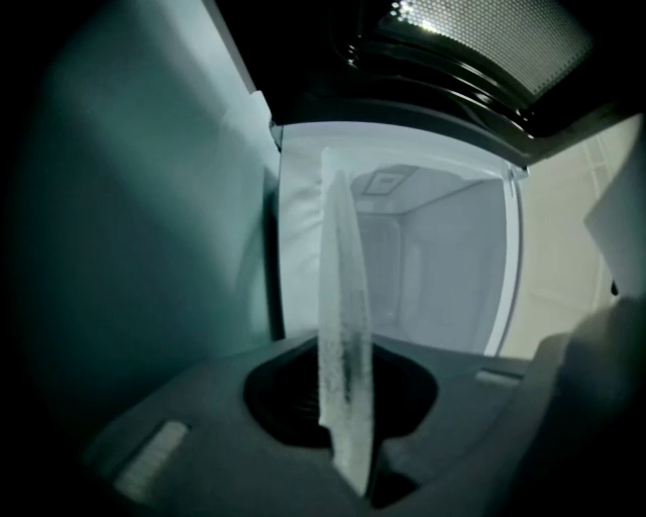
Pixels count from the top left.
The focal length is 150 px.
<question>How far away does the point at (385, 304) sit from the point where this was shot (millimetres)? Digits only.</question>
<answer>380</answer>
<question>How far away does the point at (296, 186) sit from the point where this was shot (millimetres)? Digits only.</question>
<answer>96</answer>
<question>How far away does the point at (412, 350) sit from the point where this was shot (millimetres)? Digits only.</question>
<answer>64</answer>
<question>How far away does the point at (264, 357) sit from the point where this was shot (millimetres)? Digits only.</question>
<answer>66</answer>
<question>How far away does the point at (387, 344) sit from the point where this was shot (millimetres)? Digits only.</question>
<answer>74</answer>
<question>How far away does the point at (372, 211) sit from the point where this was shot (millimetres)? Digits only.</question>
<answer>342</answer>
